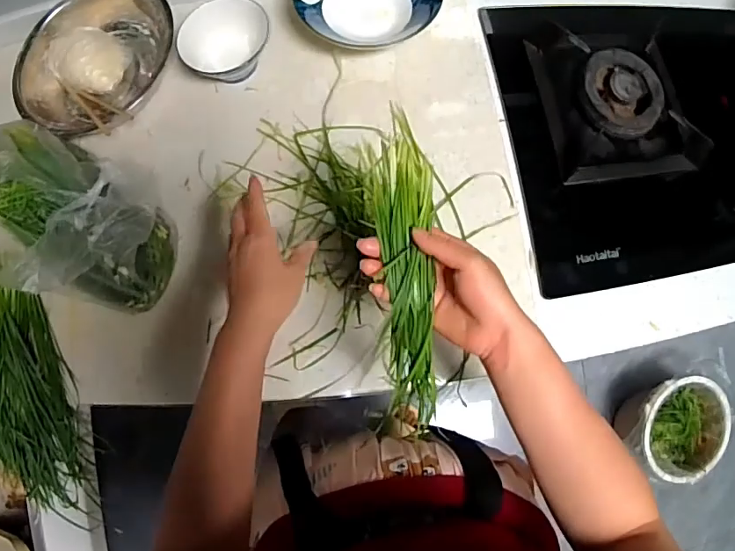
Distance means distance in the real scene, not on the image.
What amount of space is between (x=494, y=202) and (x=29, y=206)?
605mm

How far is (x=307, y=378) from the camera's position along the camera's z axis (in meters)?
0.64

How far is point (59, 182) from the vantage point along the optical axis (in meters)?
0.58

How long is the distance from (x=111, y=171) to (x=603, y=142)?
2.011 feet

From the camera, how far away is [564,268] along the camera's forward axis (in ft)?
2.14

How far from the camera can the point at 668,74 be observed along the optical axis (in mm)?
693

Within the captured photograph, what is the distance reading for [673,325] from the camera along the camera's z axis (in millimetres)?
629

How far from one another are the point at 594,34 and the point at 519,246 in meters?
0.37

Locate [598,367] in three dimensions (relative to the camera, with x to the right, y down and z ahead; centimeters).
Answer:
(64.1, 27.0, 140.6)

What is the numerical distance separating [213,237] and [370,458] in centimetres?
34.0

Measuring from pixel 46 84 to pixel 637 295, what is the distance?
0.90 m

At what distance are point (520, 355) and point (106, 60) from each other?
2.210ft

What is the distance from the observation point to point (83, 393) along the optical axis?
0.64 meters

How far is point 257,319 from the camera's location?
442 mm

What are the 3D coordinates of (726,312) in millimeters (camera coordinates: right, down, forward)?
(487, 66, 621)

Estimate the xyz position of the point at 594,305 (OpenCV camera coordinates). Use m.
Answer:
(0.287, 0.044, 0.646)

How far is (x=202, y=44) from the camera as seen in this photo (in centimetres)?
66.8

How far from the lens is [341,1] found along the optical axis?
0.75 m
